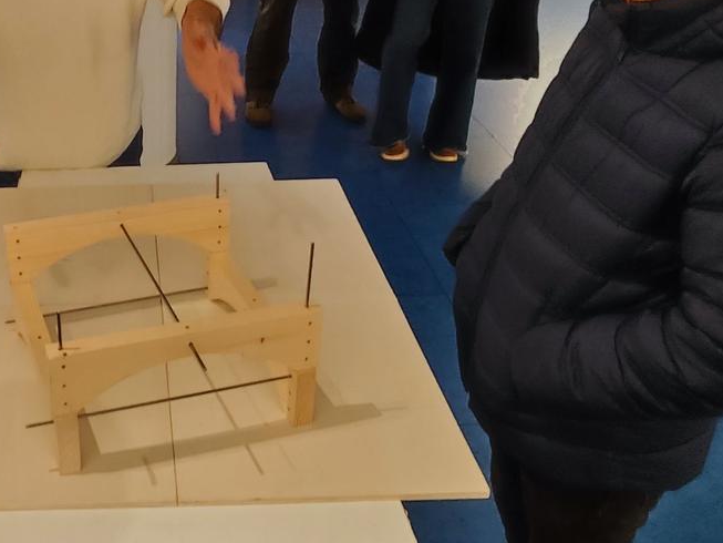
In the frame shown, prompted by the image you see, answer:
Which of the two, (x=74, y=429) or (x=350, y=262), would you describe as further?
(x=350, y=262)

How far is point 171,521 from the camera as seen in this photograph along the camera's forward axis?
3.54 feet

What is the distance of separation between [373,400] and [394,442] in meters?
0.08

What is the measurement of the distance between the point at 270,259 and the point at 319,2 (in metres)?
4.77

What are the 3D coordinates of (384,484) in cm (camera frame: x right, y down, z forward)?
(2, 24, 111)

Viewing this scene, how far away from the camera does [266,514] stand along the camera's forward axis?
3.69ft

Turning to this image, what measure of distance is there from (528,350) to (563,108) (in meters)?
0.32

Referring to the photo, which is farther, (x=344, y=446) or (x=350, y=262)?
(x=350, y=262)

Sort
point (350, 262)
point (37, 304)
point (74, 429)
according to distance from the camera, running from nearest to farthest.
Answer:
point (74, 429)
point (37, 304)
point (350, 262)

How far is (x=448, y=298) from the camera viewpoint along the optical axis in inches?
122

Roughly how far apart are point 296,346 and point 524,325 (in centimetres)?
33

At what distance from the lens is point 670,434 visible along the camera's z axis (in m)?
1.34

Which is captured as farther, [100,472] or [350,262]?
[350,262]

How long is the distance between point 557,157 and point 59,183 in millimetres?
843

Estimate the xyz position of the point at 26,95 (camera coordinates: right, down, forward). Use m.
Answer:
(-0.65, -0.34, 1.72)

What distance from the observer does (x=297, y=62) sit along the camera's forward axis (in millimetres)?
4876

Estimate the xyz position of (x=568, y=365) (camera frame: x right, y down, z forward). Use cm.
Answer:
(23, 11, 124)

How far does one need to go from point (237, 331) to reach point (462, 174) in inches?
113

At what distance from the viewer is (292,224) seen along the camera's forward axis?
1.58 m

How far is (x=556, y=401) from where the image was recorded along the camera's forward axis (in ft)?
4.18

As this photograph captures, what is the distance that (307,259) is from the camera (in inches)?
58.4

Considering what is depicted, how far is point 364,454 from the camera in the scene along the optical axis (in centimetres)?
114

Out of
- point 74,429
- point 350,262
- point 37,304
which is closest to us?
point 74,429
